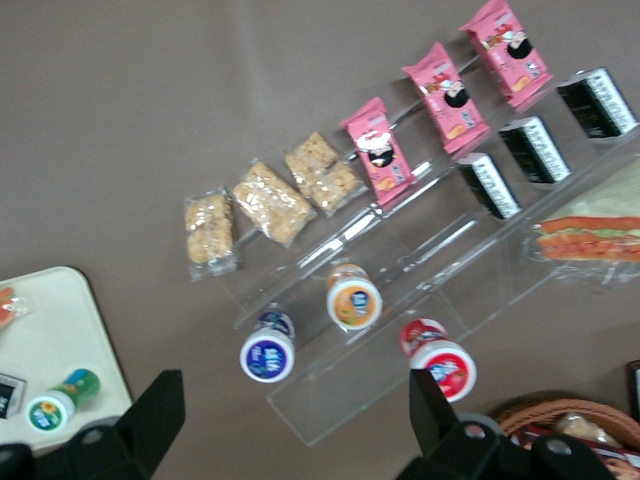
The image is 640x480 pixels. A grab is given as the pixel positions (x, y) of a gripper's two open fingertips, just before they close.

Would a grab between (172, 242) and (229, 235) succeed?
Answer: No

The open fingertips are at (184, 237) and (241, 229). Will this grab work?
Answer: Yes

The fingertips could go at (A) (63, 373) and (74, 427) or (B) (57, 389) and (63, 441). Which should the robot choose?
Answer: A

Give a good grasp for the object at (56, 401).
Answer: [[42, 382], [81, 420]]

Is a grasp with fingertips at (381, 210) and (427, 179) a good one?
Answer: No

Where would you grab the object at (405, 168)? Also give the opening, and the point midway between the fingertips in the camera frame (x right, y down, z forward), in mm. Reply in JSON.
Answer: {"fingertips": [[355, 169], [402, 146]], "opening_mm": 69, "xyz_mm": [72, -109, 508]}

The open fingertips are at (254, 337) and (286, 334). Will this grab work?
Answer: No

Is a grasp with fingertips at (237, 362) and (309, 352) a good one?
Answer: Yes

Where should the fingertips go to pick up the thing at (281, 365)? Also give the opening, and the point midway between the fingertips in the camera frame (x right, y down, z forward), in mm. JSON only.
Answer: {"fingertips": [[237, 337], [303, 356]], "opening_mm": 78, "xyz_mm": [-61, 122, 439]}

